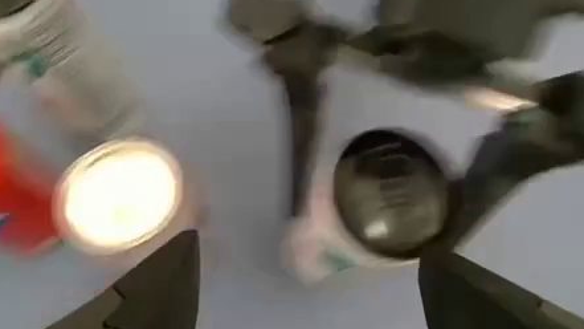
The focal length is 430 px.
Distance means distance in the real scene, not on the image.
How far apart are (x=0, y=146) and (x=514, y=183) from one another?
26.0 centimetres

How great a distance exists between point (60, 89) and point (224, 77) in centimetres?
15.1

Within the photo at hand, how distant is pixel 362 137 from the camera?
18.0cm

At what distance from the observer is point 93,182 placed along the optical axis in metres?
0.201

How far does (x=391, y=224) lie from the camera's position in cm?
16.6

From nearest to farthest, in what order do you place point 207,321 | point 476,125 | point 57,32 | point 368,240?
point 368,240 → point 57,32 → point 207,321 → point 476,125

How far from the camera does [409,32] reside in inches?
6.81

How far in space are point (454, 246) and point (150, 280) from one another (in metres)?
0.152

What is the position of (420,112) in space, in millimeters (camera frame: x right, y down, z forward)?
(106, -43, 363)

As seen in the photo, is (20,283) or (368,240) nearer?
(368,240)

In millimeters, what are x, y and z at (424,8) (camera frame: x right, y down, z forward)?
(50, -58, 168)

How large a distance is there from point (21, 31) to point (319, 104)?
0.146 m

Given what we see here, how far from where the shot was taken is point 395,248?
0.166 metres

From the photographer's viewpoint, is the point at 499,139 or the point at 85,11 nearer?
the point at 499,139

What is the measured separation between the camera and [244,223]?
1.052ft

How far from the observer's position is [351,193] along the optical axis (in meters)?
0.169

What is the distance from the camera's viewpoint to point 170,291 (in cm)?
7.0

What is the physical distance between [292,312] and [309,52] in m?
0.192

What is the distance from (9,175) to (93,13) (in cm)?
21.1

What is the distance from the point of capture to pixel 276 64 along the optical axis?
18.4 centimetres

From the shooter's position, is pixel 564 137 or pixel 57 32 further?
pixel 57 32

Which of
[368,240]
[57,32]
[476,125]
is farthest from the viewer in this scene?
[476,125]

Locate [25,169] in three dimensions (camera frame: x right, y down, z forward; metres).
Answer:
(-0.162, 0.003, 0.255)
